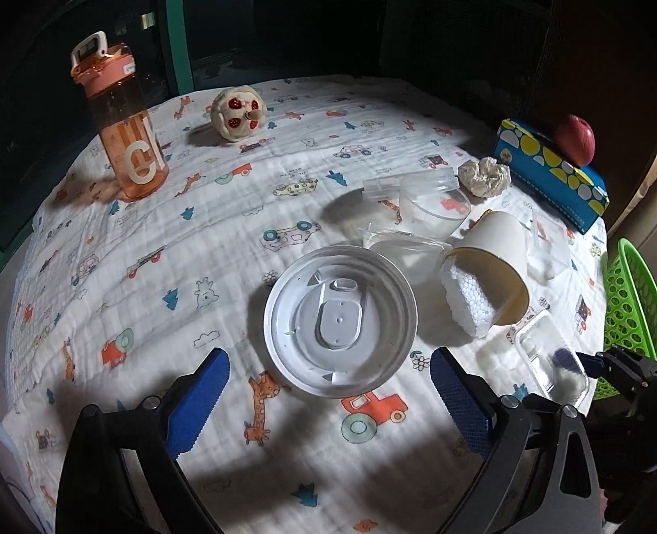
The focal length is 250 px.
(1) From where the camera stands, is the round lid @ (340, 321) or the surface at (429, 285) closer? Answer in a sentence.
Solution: Of the round lid @ (340, 321) and the surface at (429, 285), the camera is closer to the round lid @ (340, 321).
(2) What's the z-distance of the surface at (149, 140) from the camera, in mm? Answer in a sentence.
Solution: The distance from the camera to the surface at (149, 140) is 216 millimetres.
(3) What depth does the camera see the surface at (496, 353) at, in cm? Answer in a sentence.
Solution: Looking through the camera, the surface at (496, 353) is about 16.6 centimetres away.
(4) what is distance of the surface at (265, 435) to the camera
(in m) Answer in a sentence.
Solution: The distance from the camera to the surface at (265, 435) is 0.134 metres.
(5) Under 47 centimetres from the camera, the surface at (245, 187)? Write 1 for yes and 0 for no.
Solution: 1
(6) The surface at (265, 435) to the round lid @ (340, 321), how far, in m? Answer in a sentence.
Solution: The distance of the surface at (265, 435) from the round lid @ (340, 321) is about 0.090 metres.
